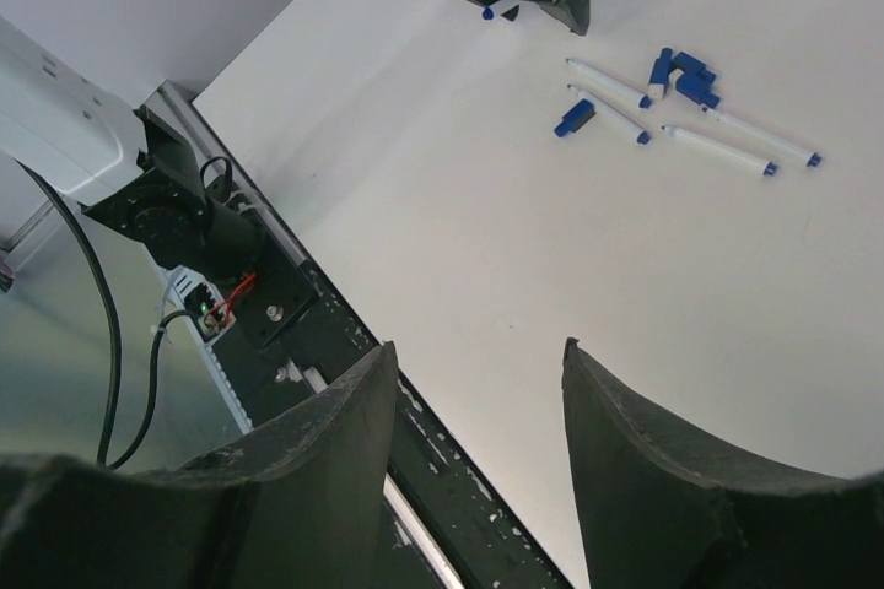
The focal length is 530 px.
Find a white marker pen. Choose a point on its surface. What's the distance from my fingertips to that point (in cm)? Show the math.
Where the fingertips would meet: at (478, 355), depth ≈ 14.9 cm
White marker pen: at (699, 141), depth ≈ 37.5 cm
Forward = object depth − fingertip depth = 37.5 − 14.9 = 22.6 cm
Right of the fingertips ≈ 15.4 cm
Down from the fingertips ≈ -12.6 cm
Distance = √(forward² + right² + down²) = √(22.6² + 15.4² + (-12.6)²) = 30.1 cm
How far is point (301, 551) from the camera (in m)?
0.07
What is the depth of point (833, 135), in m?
0.35
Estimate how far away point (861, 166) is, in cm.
33.6
